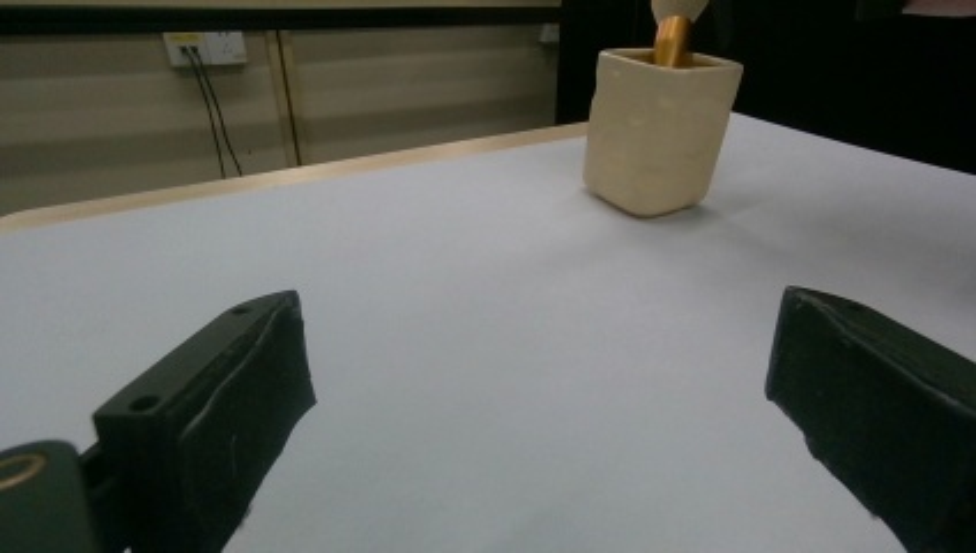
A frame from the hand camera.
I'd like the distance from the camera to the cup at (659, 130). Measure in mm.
Roughly 339 mm
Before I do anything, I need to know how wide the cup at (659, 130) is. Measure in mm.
Roughly 95 mm
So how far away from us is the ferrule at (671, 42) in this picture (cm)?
Roughly 33.8 cm
